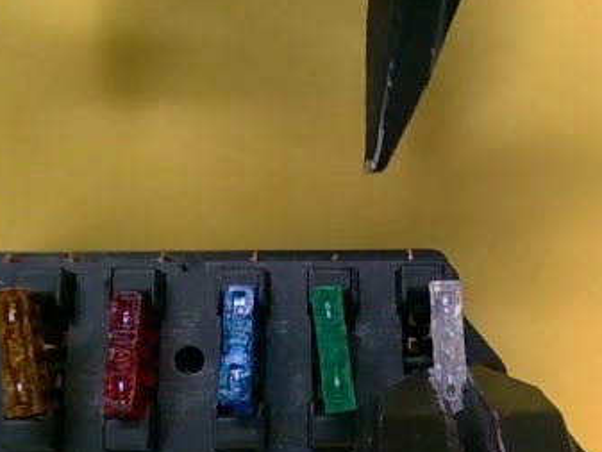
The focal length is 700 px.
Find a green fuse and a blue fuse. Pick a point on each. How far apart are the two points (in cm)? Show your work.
Green fuse: pixel (329, 324), depth ≈ 10.9 cm
Blue fuse: pixel (238, 299), depth ≈ 11.0 cm
Gap in the image plane ≈ 1.5 cm
Depth gap = 11.0 − 10.9 = 0.1 cm
Distance = √(gap in the image plane² + depth gap²) = √(1.5² + 0.1²) = 1.5 cm
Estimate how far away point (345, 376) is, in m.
0.108
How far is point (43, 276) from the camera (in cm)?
11.1
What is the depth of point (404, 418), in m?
0.079
